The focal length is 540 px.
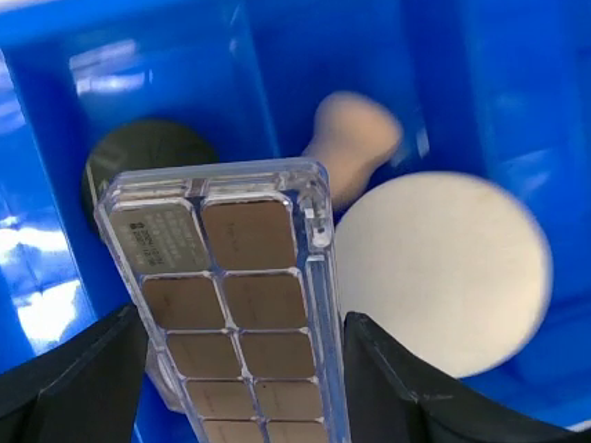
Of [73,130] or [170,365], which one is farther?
[73,130]

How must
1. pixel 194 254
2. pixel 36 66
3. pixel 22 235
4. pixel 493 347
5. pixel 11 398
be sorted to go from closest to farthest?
pixel 11 398 → pixel 194 254 → pixel 36 66 → pixel 493 347 → pixel 22 235

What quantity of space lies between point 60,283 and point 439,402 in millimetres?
214

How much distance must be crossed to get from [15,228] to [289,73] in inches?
5.71

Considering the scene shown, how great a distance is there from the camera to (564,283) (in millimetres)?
301

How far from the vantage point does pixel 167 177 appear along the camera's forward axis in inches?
5.01

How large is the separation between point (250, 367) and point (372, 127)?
0.395 feet

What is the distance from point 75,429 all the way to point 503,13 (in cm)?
26.7

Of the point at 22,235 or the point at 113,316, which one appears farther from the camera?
the point at 22,235

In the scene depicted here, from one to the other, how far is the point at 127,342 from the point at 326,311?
0.050 m

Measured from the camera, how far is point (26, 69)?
195mm

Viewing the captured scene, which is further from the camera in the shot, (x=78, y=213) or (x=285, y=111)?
(x=285, y=111)

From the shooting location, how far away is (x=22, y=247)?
24.5 centimetres

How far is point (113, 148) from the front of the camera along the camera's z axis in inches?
8.61

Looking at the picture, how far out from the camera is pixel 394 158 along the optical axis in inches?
10.64

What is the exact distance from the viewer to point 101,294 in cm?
21.2

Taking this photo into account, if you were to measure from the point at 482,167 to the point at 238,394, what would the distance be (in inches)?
5.39

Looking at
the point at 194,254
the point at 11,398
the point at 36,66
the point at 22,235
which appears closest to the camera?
the point at 11,398

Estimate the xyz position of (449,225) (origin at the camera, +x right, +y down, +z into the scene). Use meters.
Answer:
(0.060, 0.002, 0.217)

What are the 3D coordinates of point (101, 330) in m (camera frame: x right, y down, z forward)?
(-0.044, 0.025, 0.120)

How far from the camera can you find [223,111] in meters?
0.249

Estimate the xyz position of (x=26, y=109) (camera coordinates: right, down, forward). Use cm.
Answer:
(-9.4, -3.9, 18.7)

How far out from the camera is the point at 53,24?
163 millimetres
